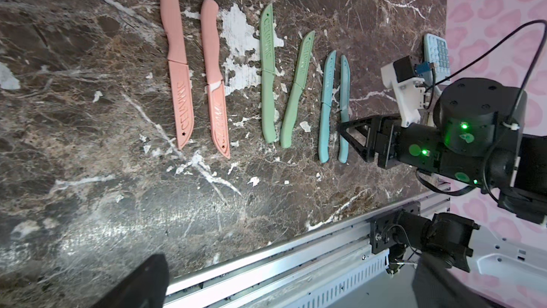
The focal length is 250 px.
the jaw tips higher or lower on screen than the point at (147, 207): lower
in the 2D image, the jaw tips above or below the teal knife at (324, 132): below
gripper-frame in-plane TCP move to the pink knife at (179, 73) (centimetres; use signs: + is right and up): -11.4, 1.5
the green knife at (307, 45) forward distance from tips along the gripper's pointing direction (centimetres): 31.4
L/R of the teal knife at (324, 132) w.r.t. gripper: right
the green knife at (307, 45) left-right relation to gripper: right
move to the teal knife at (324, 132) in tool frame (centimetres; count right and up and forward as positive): 5.4, -10.0, 28.4
